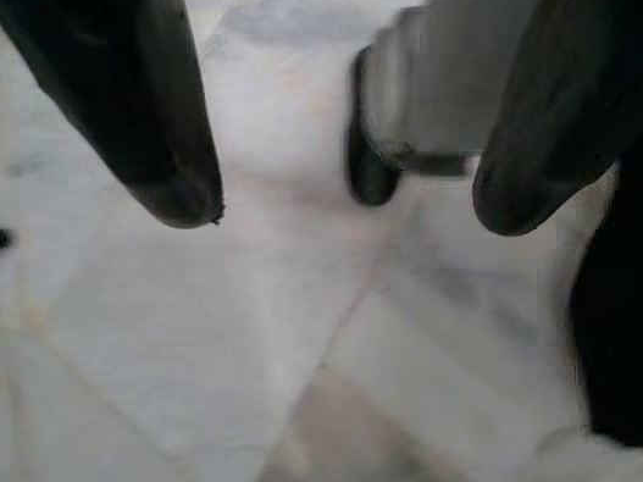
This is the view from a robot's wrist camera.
Estimate depth: pixel (84, 178). Round it.
Answer:
around 24 inches
distance from pixel (0, 175) to pixel (84, 178)? Round it.
Answer:
around 4 inches
the depth at pixel (282, 217)? Round it.
Answer:
around 24 inches
Checking: how far is pixel (255, 173) from my camera right now? Round it.
Answer:
around 24 inches
Distance, pixel (341, 298) to pixel (269, 225)? Round it.
Answer:
around 5 inches
please estimate depth for pixel (234, 83)
Round it.
Answer:
around 24 inches
How far is pixel (269, 225) from me, looking through this camera? Round it.
Answer:
around 24 inches
Distance of pixel (282, 217) relative to pixel (234, 83)? Round it.
Answer:
around 7 inches
